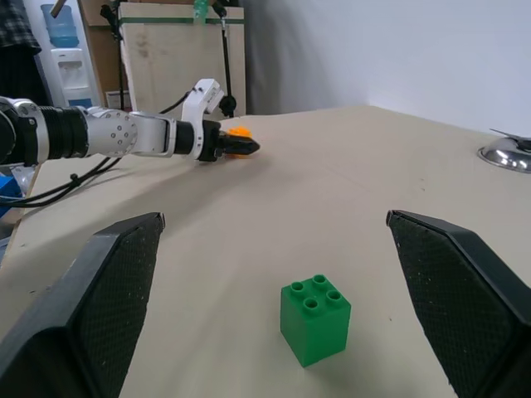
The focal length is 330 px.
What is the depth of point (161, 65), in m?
1.104
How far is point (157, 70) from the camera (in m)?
1.103
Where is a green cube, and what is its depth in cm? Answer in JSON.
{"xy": [316, 319], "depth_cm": 17.5}
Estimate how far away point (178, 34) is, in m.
1.085
